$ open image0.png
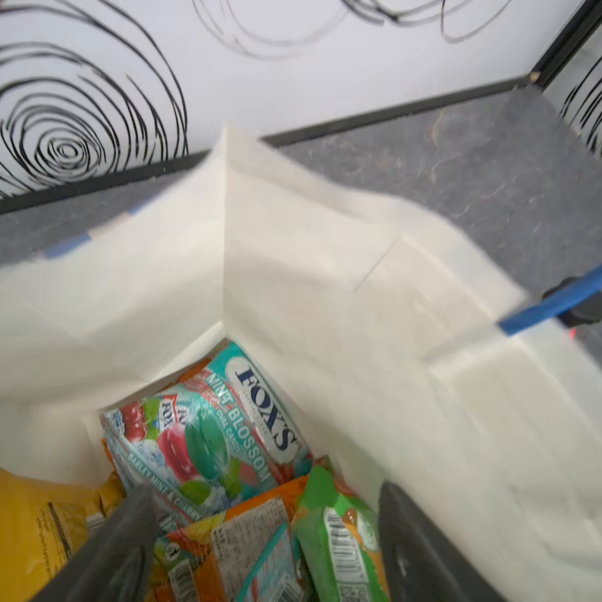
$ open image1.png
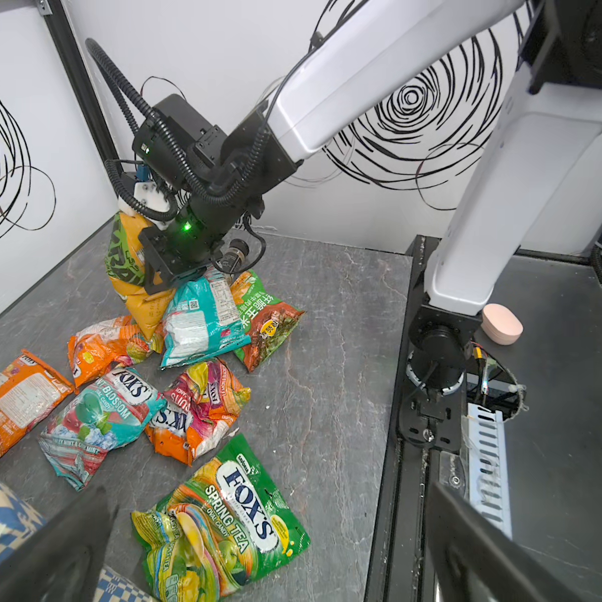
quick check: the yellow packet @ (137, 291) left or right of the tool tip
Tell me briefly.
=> Going by the photo, left.
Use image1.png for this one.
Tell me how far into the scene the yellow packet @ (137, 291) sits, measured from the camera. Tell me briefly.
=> Depth: 45.5 cm.
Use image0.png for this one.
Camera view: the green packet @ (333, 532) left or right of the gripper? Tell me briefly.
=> The green packet @ (333, 532)? right.
